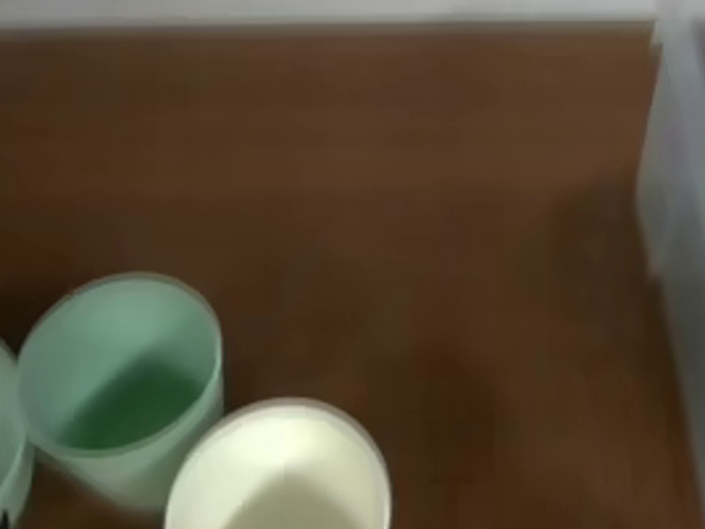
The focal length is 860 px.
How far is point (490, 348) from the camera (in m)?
0.429
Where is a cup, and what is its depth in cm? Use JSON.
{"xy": [122, 359], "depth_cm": 37.9}
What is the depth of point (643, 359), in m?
0.425
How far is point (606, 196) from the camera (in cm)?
49.4
